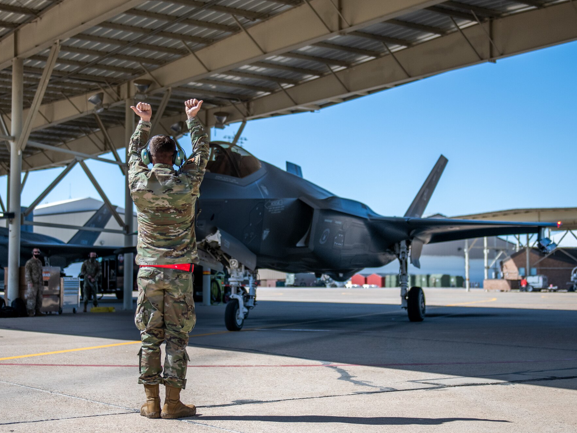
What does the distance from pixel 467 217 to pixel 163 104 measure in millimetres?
28513

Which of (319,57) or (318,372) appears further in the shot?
(319,57)

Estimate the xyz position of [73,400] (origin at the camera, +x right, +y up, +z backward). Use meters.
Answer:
(-1.71, -1.46, -4.52)

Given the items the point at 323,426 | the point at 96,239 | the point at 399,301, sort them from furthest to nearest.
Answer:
the point at 96,239 → the point at 399,301 → the point at 323,426

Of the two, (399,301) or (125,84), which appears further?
(399,301)

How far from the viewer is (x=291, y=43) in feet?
45.0

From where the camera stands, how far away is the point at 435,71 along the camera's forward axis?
15654 millimetres

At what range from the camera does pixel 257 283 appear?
39.9 feet

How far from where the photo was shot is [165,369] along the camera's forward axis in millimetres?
4140

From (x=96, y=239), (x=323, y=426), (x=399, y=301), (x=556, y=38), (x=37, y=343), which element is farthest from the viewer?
(x=96, y=239)

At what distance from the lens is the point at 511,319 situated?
1444cm

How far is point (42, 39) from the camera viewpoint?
1383cm

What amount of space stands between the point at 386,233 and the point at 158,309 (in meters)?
10.5

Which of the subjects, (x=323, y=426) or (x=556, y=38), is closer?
(x=323, y=426)

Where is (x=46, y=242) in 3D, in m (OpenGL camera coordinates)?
(-11.76, -1.27, -27.63)

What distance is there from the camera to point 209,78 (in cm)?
1891

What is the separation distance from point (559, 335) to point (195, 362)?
680 cm

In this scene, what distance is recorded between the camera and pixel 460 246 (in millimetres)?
77769

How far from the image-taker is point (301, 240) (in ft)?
38.0

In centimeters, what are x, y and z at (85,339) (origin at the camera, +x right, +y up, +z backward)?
(-333, -201, -936)

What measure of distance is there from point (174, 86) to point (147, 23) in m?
3.02

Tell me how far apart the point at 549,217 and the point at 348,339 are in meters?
35.4

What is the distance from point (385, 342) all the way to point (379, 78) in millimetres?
10136
